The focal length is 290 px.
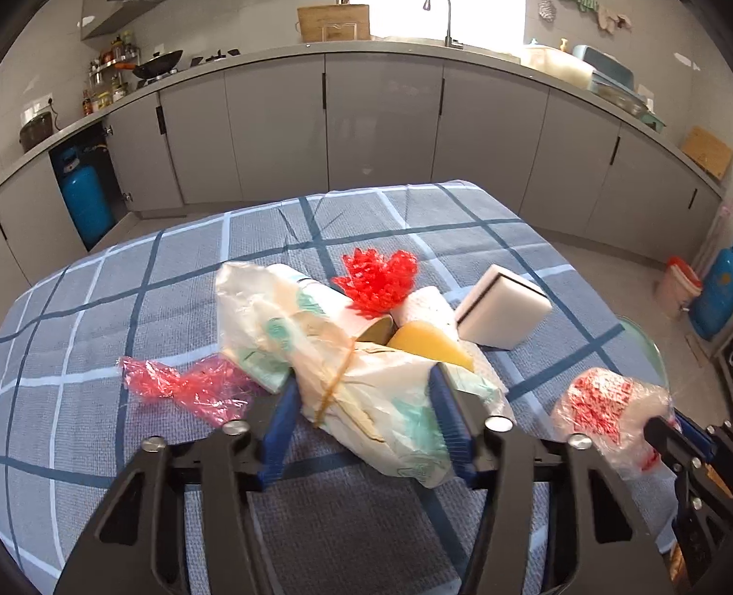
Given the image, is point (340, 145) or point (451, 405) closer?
point (451, 405)

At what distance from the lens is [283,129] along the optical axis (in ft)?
3.269

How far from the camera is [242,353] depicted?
0.393ft

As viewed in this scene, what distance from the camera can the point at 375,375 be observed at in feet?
0.354

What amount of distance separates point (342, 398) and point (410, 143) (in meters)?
1.116

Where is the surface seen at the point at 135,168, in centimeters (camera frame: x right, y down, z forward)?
(-125.7, -70.7, 109.1)

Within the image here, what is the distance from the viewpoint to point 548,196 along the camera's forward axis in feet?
3.462

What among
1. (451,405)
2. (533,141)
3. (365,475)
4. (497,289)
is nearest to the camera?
(451,405)

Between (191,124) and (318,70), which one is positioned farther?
(191,124)

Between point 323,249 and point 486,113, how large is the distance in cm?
98.9

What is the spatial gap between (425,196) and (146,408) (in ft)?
1.342

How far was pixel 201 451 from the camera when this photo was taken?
0.219ft

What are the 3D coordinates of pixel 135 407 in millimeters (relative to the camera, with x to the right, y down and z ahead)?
(-182, 87, 163)

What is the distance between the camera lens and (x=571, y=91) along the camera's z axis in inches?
27.22

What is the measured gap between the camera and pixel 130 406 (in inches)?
6.41

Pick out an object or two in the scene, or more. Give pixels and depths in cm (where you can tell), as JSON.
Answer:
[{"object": "red mesh net", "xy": [377, 282]}, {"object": "yellow sponge", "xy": [428, 343], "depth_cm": 17.0}, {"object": "white foam block", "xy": [504, 315], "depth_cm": 18.9}, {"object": "paper towel", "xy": [428, 310], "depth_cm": 21.9}, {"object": "checked tablecloth", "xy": [179, 282], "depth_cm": 26.0}, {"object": "pink wrapper", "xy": [193, 385], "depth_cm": 15.0}]

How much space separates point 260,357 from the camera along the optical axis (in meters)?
0.117

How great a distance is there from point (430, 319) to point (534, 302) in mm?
79
